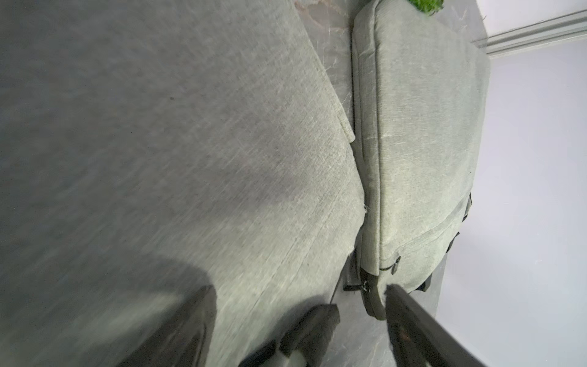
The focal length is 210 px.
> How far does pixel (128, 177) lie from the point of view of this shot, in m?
0.073 meters, roughly.
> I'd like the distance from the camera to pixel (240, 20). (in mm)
92 millimeters or so.
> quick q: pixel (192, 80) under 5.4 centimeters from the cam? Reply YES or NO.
NO
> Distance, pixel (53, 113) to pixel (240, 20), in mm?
Somewhere around 75 millimeters.
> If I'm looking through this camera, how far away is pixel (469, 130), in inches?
Estimated at 11.1 inches.
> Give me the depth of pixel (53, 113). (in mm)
It's 60 millimeters away.
